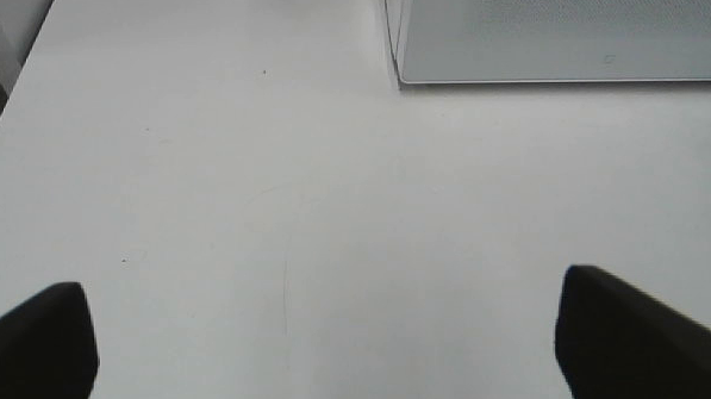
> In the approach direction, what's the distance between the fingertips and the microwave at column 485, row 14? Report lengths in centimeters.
40.2
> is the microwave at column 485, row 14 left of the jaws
nope
